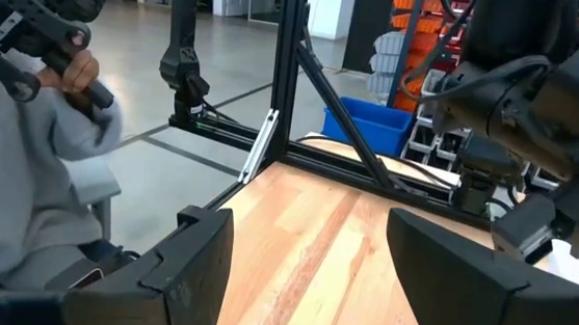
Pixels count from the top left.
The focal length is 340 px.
<question>What is the depth value of the grey sleeve @ (x=26, y=152)? Answer in m. A rough figure will do.</question>
<answer>0.61</answer>
<question>Let me check the distance from the spot at pixel (x=174, y=324) to the spot at pixel (x=498, y=234). Answer in m. A rough figure will do.</question>
<answer>0.20</answer>
<question>Depth to the spot at pixel (x=313, y=105), please. Answer in m. A rough figure will do.</question>
<answer>3.28</answer>
